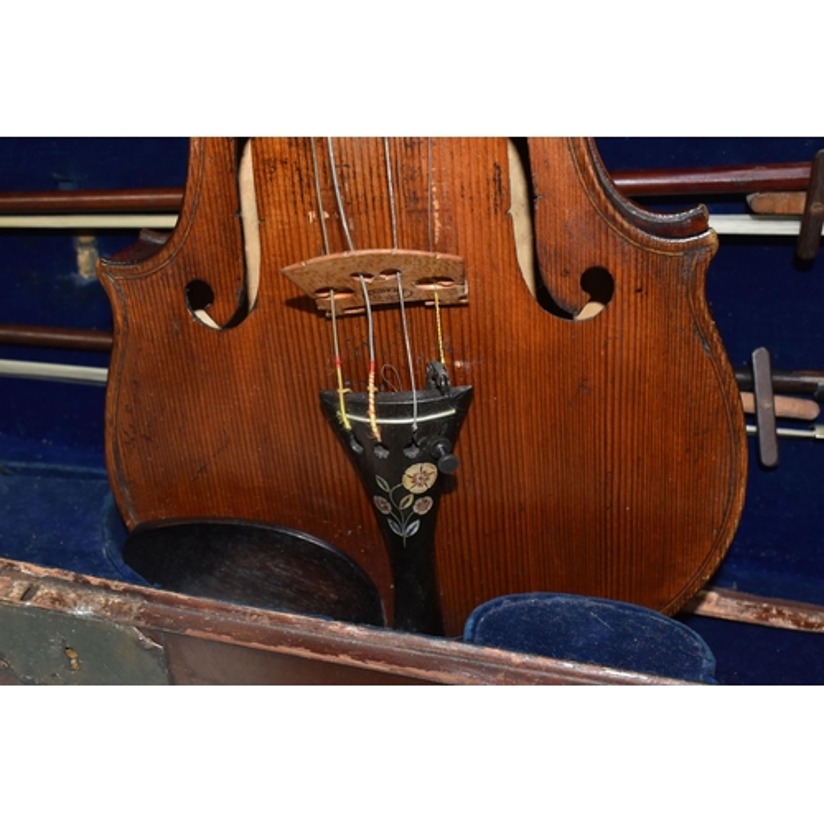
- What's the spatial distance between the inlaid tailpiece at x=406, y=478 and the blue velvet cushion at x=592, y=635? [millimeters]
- 76mm
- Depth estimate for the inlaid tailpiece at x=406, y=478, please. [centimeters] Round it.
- 37cm
